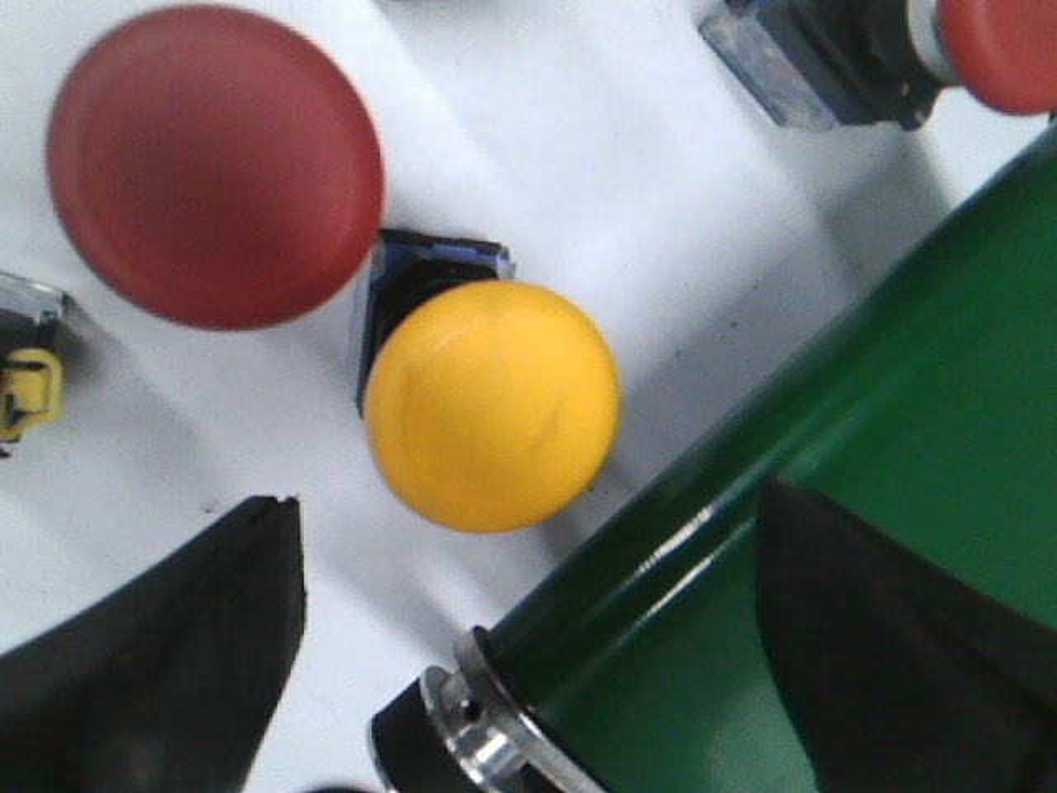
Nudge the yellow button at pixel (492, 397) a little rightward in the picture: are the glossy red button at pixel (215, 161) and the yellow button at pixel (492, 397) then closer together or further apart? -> further apart
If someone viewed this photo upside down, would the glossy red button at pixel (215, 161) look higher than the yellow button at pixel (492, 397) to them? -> no
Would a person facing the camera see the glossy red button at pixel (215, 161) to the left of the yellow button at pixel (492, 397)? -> no
